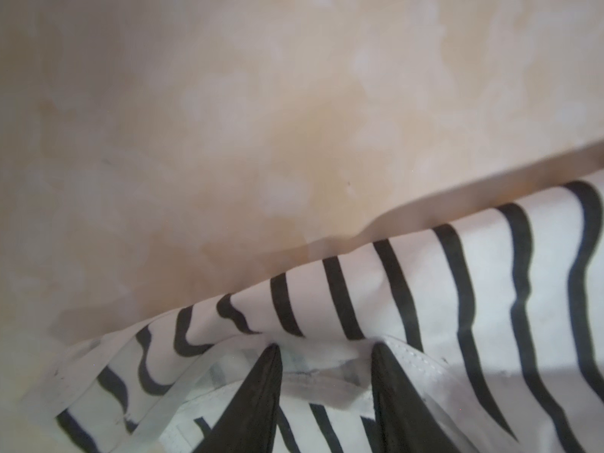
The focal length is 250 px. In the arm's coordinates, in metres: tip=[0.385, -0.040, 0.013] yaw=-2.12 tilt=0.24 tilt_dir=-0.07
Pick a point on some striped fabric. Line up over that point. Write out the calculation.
Striped fabric: pixel (522, 306)
Spot straight below the gripper: (319, 367)
Offset right in the image ≈ 0.065 m
Offset up in the image ≈ 0.028 m
Image right, in the arm's axes = (cos(yaw), sin(yaw)) = (cos(-2.12), sin(-2.12)) = (-0.522, -0.853)
Image up, in the arm's axes = (-sin(yaw), cos(yaw)) = (0.853, -0.522)
Move = offset right · image right + offset up · image up = 0.065 · (-0.522, -0.853) + 0.028 · (0.853, -0.522) = (-0.010, -0.070) m
New position = tip + move = (0.385, -0.040) + (-0.010, -0.070) = (0.375, -0.110) m
Length of the move = √((-0.010)² + (-0.070)²) = 0.071 m
Already lined up (within 0.02 m)? 0.071 ≥ 0.02, so no
